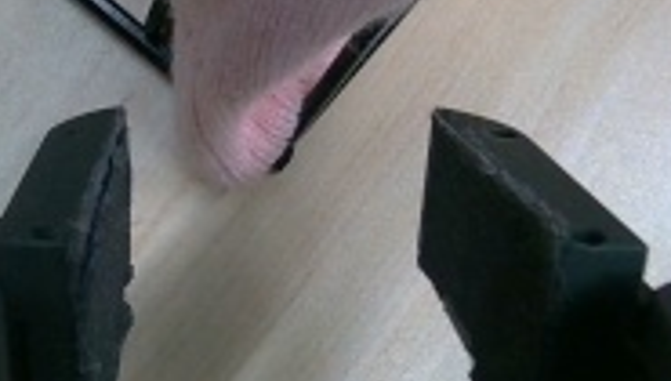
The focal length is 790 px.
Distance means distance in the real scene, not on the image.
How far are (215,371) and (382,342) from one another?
0.031 meters

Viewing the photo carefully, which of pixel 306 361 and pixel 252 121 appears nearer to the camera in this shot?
pixel 252 121

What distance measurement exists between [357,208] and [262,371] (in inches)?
1.38

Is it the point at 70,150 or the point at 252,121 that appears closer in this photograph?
the point at 70,150

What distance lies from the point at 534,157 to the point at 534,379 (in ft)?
0.080

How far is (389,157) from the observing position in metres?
0.157

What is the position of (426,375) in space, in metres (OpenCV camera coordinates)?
(0.016, 0.033, 0.151)

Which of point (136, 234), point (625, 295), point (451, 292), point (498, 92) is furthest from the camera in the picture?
point (498, 92)

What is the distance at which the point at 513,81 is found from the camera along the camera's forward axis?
16.5cm

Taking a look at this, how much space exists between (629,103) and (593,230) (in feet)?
0.325

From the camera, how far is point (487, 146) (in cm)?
9.5

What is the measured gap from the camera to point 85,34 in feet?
0.485

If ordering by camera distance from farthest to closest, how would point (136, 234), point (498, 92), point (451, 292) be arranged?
1. point (498, 92)
2. point (136, 234)
3. point (451, 292)

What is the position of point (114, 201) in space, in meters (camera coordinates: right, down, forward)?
(-0.026, 0.001, 0.089)

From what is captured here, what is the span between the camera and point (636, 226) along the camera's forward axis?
16.4 centimetres

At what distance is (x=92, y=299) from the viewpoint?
77mm

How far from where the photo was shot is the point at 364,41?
0.523 ft

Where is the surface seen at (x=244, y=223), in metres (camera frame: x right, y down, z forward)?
(-0.017, 0.006, 0.149)

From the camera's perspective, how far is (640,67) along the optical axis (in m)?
0.171

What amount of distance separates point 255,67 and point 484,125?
0.096 ft

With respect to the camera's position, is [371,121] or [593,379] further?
[371,121]

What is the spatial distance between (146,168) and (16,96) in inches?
1.14

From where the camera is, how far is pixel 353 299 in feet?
0.493
